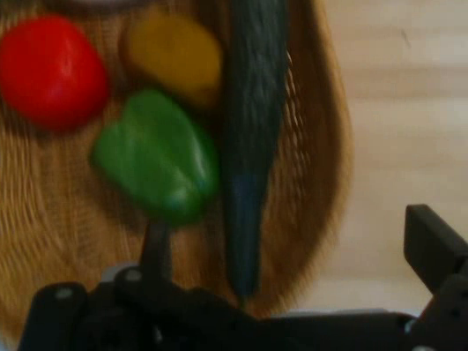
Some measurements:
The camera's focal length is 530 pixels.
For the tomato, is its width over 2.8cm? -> yes
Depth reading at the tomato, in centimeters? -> 33.9
